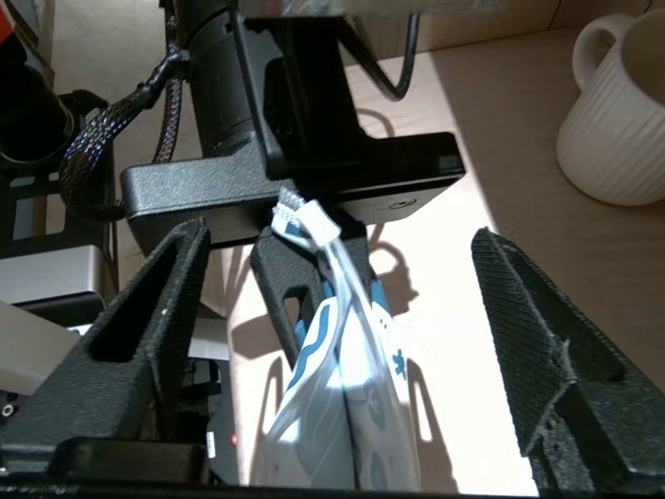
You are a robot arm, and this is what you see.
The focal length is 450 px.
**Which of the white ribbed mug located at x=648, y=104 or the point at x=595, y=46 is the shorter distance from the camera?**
white ribbed mug located at x=648, y=104

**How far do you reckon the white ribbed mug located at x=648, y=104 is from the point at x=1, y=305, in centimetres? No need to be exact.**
42

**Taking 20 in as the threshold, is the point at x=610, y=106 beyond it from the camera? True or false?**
False.

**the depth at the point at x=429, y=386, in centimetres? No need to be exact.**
29

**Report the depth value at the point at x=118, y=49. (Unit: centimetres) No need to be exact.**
167

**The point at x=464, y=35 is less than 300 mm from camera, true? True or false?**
False.

